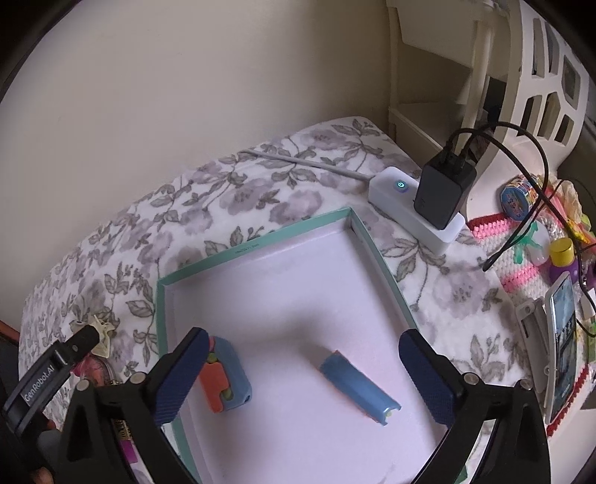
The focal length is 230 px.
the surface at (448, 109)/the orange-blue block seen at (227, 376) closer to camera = the orange-blue block seen at (227, 376)
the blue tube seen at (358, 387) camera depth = 13.3 cm
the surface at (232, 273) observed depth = 23.7 cm
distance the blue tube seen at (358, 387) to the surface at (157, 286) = 21.8 cm
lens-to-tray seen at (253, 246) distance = 22.7 cm
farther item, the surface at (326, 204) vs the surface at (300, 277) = the surface at (326, 204)
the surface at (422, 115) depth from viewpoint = 38.5 cm
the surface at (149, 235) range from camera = 29.6 cm
